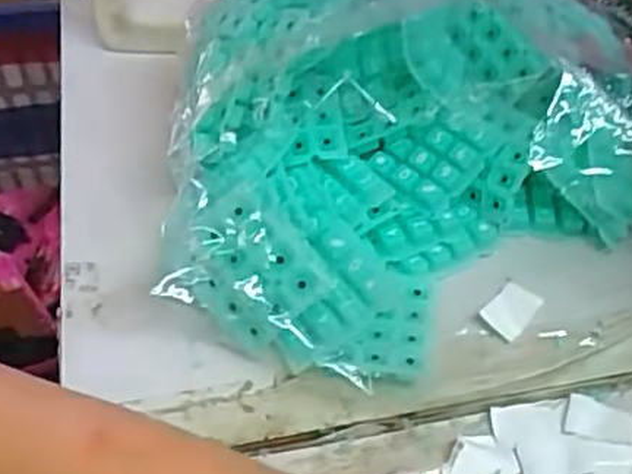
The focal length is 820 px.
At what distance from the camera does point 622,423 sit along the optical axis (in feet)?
1.140

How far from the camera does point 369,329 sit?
1.174ft

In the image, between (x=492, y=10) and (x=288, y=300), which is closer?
(x=288, y=300)

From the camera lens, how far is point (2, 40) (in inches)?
39.67

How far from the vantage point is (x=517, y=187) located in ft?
1.335

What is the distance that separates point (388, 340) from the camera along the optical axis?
1.177 ft

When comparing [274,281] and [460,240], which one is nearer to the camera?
[274,281]

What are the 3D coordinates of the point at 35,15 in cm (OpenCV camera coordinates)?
(-32.1, -25.5, 98.3)

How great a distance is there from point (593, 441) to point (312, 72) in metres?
0.210

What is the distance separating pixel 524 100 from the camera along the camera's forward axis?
0.416 meters

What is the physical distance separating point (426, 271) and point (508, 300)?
4.1 cm

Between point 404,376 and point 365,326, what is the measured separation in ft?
0.091

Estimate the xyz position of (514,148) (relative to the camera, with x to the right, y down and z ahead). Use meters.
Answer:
(0.101, -0.045, 0.416)

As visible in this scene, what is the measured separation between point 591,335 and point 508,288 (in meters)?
0.044

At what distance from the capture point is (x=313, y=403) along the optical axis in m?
0.349

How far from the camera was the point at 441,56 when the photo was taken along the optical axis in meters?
0.399

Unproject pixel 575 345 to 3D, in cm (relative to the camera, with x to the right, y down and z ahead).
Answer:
(11.9, 5.0, 36.7)

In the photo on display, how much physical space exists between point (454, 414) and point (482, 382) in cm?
1.9

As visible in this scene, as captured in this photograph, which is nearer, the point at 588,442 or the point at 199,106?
the point at 588,442

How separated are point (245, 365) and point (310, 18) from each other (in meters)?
0.160

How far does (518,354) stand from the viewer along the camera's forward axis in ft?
1.198
